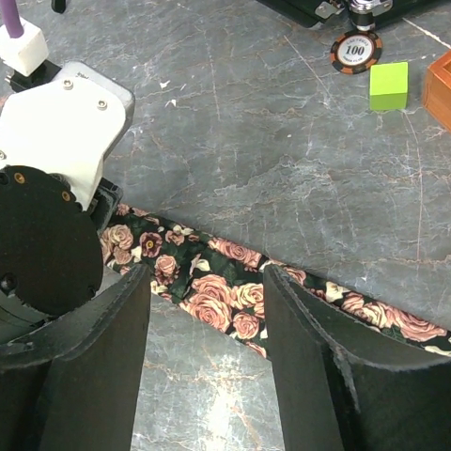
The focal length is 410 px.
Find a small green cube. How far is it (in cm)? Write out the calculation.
Position in the image: (387, 74)
Edges: (388, 64), (388, 109)
Size in the image = 109 - 64 = 45 px
Actual size ~ 3.2 cm
Distance from the camera = focal length * actual size / size in the image = 410 * 3.2 / 45 = 29.2 cm
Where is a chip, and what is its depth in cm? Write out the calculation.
Position in the image: (357, 47)
Edges: (331, 52), (381, 52)
Size in the image = 381 - 331 = 50 px
Actual size ~ 3.8 cm
Distance from the camera = focal length * actual size / size in the image = 410 * 3.8 / 50 = 31.2 cm
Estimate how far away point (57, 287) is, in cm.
13.9
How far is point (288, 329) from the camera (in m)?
0.10
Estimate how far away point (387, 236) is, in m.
0.29
